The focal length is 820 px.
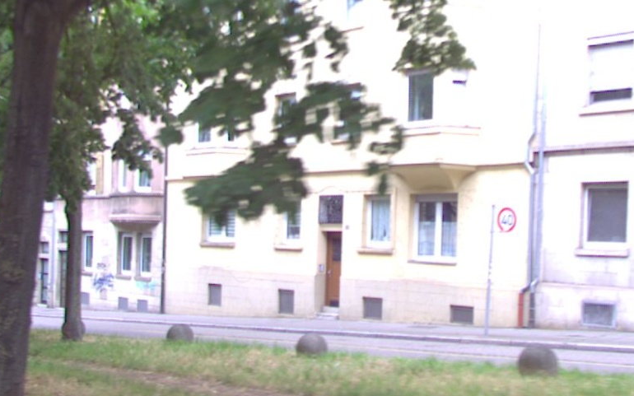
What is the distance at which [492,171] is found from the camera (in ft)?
69.0

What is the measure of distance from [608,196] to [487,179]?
3304mm

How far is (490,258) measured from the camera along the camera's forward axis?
18.5 metres

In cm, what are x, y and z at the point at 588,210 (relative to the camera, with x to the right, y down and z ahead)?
(652, 28, 1935)

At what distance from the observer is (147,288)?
107ft

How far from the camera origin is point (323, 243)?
25855mm

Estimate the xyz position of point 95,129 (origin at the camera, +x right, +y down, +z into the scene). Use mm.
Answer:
(-2366, -701, 9116)

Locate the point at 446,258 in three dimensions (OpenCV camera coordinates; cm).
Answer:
(358, 162, 2231)

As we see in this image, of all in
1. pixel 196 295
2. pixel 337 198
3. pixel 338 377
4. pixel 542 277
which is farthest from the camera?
pixel 196 295

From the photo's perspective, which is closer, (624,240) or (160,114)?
(160,114)

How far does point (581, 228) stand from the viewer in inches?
756

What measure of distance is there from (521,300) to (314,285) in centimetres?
763

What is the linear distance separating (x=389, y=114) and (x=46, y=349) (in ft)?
43.5

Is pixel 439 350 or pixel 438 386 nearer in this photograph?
pixel 438 386

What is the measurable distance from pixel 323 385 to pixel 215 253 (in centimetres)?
2087

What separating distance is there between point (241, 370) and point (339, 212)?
15681 mm

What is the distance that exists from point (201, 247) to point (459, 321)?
11.8 metres

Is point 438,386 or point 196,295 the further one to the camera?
point 196,295

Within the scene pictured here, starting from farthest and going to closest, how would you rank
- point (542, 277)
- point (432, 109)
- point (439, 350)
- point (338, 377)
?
point (432, 109) > point (542, 277) > point (439, 350) > point (338, 377)

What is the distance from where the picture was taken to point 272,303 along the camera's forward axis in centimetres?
2697

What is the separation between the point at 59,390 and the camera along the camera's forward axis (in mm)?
9447

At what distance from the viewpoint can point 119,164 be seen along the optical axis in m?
10.4

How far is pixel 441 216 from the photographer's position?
74.0 ft
